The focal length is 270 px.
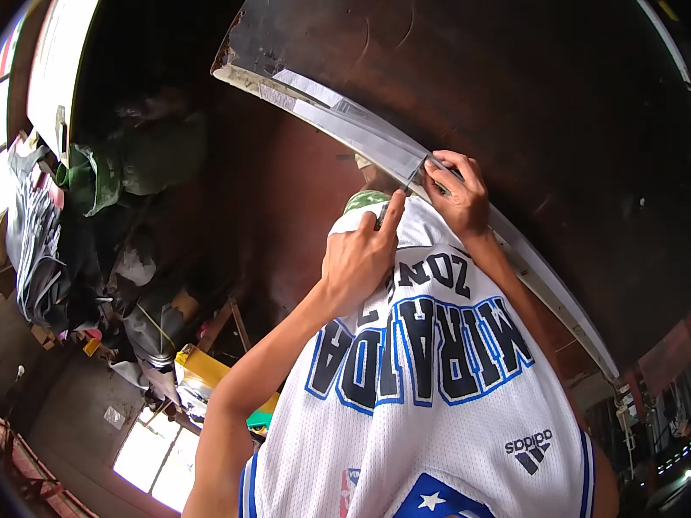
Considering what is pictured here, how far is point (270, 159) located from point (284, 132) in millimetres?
159

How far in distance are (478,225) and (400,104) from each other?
0.707 feet

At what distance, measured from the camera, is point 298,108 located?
0.337 m

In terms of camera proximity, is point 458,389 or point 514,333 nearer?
point 458,389

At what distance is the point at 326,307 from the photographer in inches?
12.37

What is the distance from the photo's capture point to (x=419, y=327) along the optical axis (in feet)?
0.720

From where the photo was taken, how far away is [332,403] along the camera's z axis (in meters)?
0.195

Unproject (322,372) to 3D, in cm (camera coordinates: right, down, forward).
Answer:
(-2.2, 10.8, 23.9)

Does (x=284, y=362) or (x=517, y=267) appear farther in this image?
(x=517, y=267)

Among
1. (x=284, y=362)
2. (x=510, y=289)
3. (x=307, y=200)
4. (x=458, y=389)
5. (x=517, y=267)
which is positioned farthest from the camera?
(x=307, y=200)

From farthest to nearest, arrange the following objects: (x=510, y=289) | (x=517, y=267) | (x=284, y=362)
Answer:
1. (x=517, y=267)
2. (x=510, y=289)
3. (x=284, y=362)

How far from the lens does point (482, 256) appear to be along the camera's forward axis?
13.65 inches

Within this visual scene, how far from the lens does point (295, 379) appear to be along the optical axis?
0.789ft

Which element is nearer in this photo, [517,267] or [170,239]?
[517,267]

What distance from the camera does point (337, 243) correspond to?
313mm

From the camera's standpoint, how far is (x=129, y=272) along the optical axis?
1.731 meters

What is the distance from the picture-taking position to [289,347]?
301mm

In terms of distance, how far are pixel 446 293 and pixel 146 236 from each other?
1.988 m

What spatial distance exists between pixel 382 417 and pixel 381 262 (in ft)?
0.579

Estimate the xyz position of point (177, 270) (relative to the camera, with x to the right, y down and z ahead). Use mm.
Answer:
(-1050, 70, 1424)

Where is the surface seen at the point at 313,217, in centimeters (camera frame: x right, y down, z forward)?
(-17.7, -22.4, 143.4)

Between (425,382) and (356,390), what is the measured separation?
0.060 meters

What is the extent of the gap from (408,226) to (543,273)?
272 millimetres
